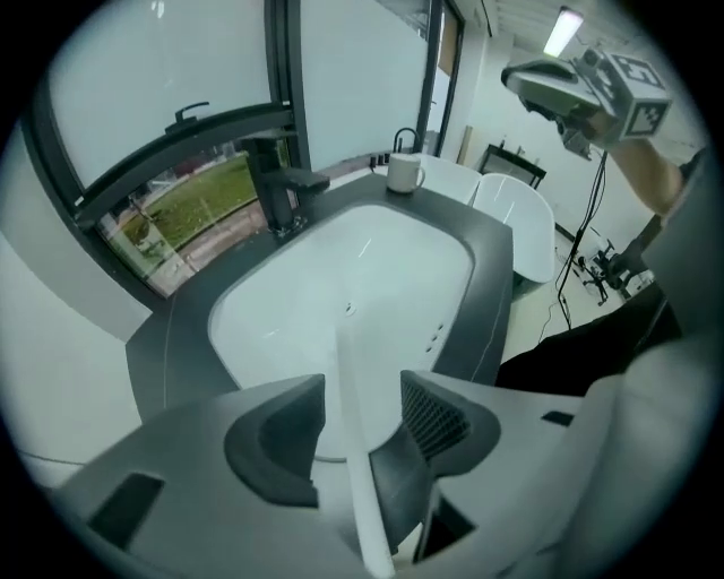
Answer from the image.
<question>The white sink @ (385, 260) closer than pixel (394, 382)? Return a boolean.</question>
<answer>false</answer>
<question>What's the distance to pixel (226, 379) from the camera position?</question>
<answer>~7.4 inches</answer>
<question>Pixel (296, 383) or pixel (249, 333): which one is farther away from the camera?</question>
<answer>pixel (249, 333)</answer>
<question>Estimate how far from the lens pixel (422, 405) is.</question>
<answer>~3.5 inches</answer>
